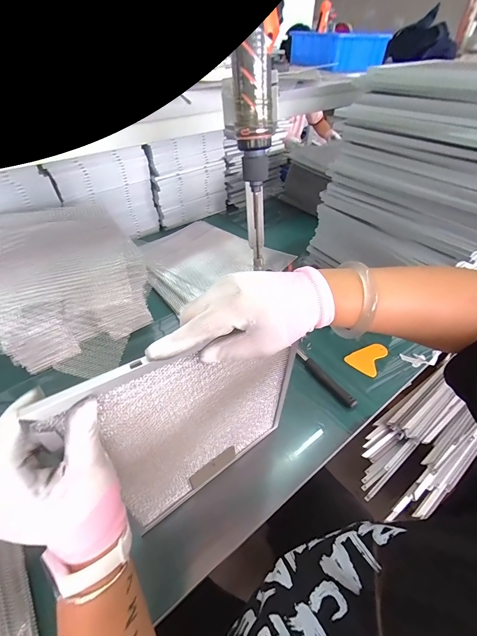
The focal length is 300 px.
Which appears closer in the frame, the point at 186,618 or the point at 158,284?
the point at 186,618

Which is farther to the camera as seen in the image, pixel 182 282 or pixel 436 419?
pixel 182 282

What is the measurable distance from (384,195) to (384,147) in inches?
3.34

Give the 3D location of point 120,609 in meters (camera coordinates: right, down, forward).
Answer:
(-0.100, 0.245, 0.254)

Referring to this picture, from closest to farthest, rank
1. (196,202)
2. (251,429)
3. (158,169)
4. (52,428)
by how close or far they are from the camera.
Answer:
(52,428)
(251,429)
(158,169)
(196,202)

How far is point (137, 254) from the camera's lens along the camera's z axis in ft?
2.014

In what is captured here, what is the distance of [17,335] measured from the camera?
1.593 ft

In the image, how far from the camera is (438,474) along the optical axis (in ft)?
2.165

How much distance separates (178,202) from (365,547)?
106.0cm

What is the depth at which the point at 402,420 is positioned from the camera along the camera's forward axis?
723mm

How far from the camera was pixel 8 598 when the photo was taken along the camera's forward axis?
1.157 ft

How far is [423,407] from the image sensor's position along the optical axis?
683mm

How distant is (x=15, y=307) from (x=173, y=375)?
37.5 cm

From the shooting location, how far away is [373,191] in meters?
0.604

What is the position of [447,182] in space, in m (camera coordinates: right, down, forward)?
(0.343, -0.223, 0.497)

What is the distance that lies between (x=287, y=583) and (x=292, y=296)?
0.885 feet

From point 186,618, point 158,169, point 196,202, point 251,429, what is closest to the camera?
point 251,429

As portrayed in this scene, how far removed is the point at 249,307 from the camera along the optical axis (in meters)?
0.247

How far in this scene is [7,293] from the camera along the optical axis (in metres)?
0.509

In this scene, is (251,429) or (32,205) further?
(32,205)

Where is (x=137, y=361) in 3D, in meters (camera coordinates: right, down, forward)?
(-0.084, 0.036, 0.251)

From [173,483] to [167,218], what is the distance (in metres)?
0.881

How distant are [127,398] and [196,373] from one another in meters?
0.068
